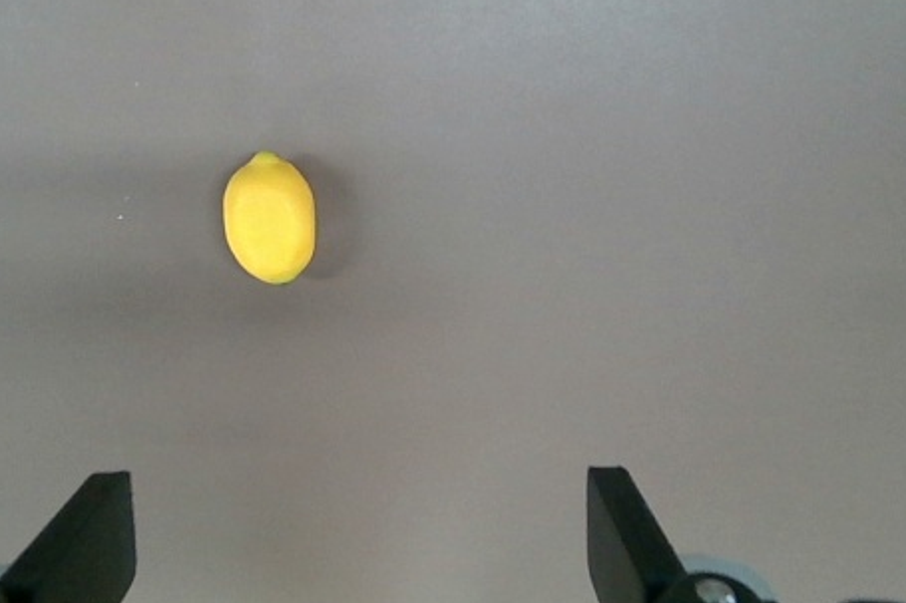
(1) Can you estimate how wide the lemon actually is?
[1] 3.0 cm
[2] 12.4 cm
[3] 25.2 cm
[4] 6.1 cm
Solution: 4
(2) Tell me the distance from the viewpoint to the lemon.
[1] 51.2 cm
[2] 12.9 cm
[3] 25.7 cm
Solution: 1
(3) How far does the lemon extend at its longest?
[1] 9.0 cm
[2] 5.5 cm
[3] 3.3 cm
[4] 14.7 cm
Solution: 1
